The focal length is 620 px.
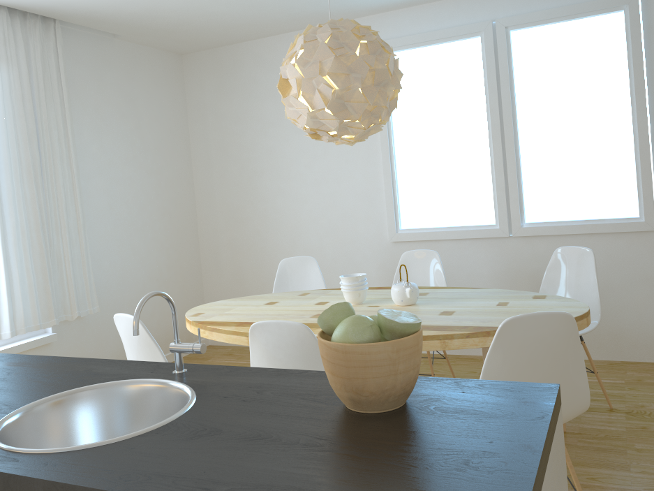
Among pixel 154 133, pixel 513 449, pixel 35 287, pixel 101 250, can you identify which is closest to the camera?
pixel 513 449

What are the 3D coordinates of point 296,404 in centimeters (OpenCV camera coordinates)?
(-6, 32, 126)

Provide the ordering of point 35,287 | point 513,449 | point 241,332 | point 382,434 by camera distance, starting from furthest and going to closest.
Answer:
point 35,287 → point 241,332 → point 382,434 → point 513,449

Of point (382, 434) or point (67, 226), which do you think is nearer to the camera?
point (382, 434)

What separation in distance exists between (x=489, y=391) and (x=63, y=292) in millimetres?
3686

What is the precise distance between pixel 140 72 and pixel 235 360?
8.33 feet

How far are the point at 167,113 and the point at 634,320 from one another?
4055mm

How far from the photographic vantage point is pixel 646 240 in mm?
4174

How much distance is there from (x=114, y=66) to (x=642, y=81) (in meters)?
3.88

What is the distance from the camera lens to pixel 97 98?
15.3ft

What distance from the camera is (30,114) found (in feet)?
13.2

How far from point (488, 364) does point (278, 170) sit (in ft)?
11.4

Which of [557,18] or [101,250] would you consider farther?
[101,250]

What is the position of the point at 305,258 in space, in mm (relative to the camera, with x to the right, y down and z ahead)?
(-154, 87, 4410)

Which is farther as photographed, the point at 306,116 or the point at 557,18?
the point at 557,18

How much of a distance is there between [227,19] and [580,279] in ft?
10.1

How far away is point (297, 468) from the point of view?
0.98 m

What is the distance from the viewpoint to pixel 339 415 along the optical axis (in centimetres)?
118

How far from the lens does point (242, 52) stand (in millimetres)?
5322

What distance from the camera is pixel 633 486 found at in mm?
2699

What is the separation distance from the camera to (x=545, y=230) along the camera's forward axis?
440 centimetres

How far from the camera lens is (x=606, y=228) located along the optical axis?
423 cm

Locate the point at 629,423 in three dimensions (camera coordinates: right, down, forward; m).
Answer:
(1.59, 0.93, 3.32)
